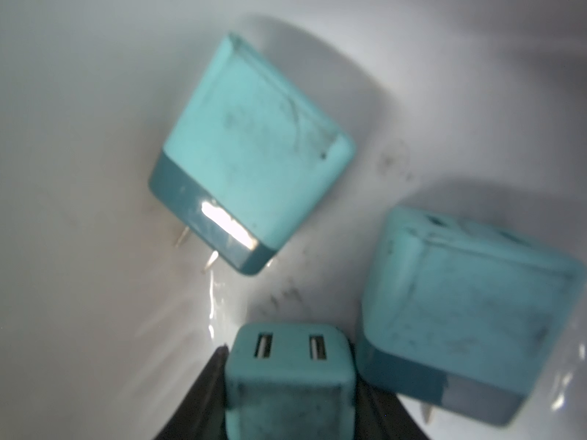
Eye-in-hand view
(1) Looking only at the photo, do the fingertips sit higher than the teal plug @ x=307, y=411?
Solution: yes
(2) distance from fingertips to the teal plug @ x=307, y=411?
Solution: approx. 2.9 centimetres
